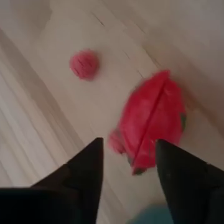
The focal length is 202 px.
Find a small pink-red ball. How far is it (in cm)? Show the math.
Location: (84, 64)
Edges: (71, 57), (98, 70)
Apparent span = sqrt((98 - 71)^2 + (70 - 57)^2) = 30 px
Real span: about 2.8 cm
Distance from the camera = focal length * real span / apparent span = 202 * 2.8 / 30 = 18.9 cm
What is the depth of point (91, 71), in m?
0.193
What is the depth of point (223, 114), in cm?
14.9
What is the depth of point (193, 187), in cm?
6.7
